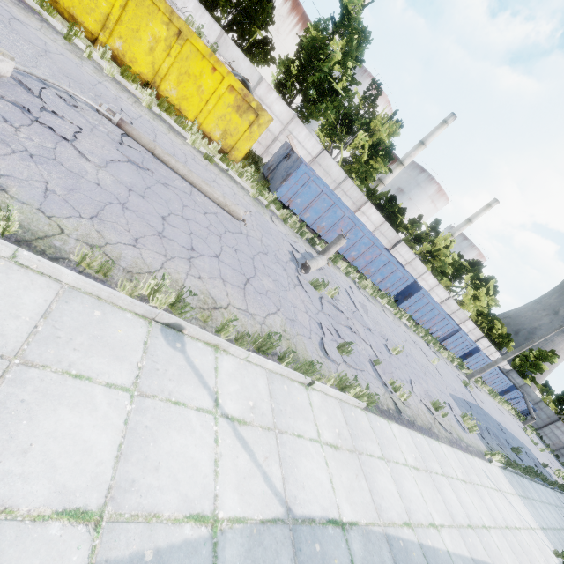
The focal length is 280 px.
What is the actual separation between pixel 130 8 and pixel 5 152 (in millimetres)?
9070

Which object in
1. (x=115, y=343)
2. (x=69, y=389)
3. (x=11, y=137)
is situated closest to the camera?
(x=69, y=389)

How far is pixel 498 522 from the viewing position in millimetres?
7672

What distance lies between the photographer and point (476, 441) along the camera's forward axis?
1182 cm

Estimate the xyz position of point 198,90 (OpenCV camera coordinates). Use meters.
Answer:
(-3.17, -7.30, 10.74)

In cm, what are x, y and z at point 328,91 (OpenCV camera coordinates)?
(310, -1277, 1888)

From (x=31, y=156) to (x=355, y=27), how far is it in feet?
68.8

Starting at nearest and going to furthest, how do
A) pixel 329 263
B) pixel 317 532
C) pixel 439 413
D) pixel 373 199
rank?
pixel 317 532 < pixel 439 413 < pixel 329 263 < pixel 373 199

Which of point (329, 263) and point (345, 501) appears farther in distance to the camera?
point (329, 263)

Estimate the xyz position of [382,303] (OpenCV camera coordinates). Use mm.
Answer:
(6213, 1341, 17516)

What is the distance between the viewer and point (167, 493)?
248cm

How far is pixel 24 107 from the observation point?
4.49 metres

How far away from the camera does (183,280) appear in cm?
463

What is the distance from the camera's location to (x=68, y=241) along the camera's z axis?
11.4 feet

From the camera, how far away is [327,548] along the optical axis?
3.27 metres

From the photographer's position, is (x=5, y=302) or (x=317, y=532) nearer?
(x=5, y=302)

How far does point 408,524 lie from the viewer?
469cm

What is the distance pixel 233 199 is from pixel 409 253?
73.3 feet

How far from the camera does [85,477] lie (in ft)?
7.06

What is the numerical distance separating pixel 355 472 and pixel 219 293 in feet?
12.3

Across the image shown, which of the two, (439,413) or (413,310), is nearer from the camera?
(439,413)

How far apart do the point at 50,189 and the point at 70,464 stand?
11.5 feet

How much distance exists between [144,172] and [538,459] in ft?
113
